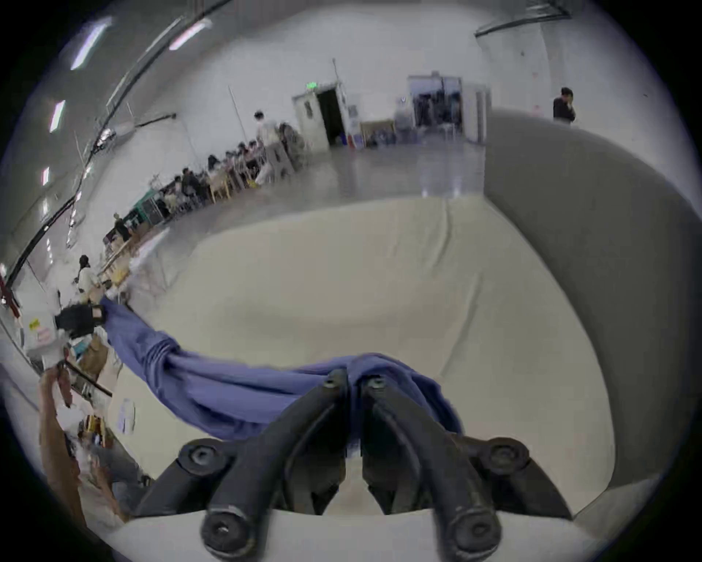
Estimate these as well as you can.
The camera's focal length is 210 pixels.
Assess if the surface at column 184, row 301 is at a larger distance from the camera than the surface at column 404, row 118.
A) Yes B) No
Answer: B
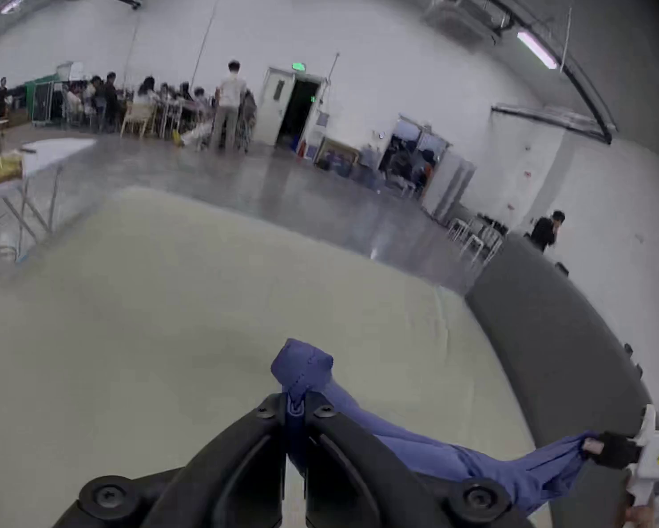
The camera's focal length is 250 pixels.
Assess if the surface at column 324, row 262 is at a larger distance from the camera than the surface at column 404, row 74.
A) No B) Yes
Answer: A
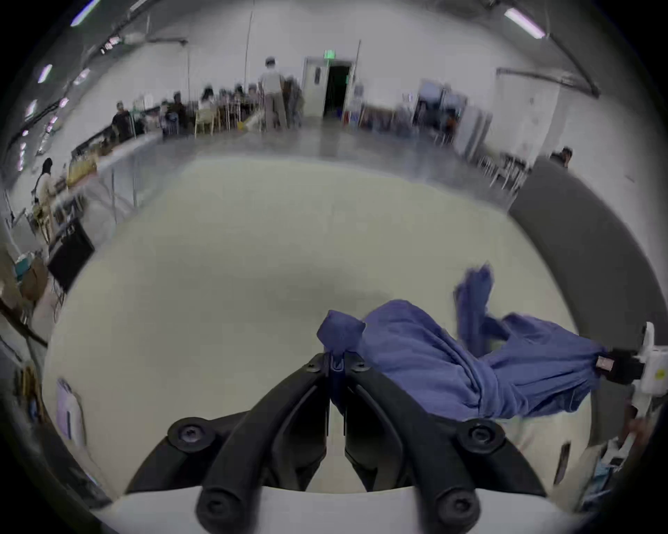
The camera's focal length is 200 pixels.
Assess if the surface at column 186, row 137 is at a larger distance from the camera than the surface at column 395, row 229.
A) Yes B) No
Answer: A
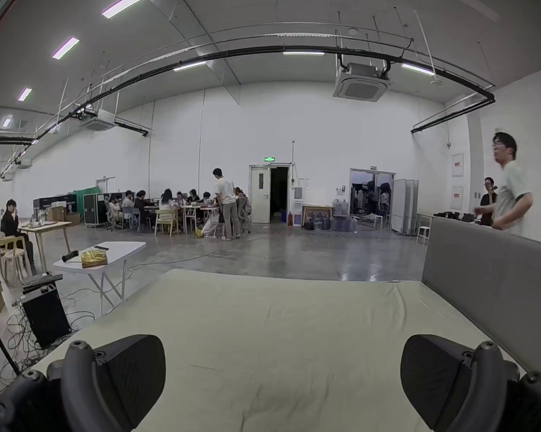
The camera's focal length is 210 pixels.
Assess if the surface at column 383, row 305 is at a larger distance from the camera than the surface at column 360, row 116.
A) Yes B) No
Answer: B
